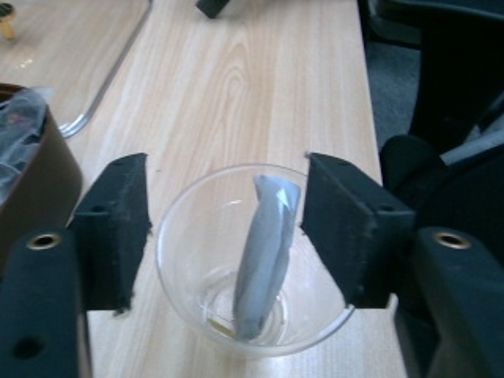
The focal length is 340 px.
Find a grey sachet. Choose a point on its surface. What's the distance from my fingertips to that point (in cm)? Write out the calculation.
Where the fingertips would meet: pixel (219, 174), depth ≈ 10.8 cm
Grey sachet: pixel (265, 252), depth ≈ 11.6 cm
Forward = object depth − fingertip depth = 11.6 − 10.8 = 0.8 cm
Right of the fingertips ≈ 1.6 cm
Down from the fingertips ≈ 2.6 cm
Total distance = √(forward² + right² + down²) = √(0.8² + 1.6² + 2.6²) = 3.2 cm
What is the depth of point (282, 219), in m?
0.103
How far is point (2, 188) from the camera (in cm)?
17.4
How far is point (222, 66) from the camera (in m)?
0.317
